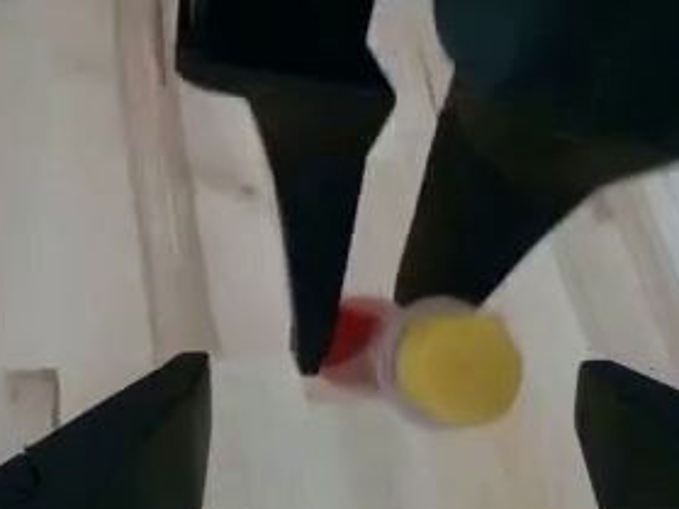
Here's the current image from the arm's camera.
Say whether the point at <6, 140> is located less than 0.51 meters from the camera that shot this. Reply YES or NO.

YES

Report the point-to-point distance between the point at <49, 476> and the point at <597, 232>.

0.353 meters

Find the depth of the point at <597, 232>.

0.387 meters

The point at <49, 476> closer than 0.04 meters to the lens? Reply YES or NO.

NO

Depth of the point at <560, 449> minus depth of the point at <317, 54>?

0.213 meters

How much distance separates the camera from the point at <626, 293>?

0.373 meters

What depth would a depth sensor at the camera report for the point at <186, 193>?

0.320 meters

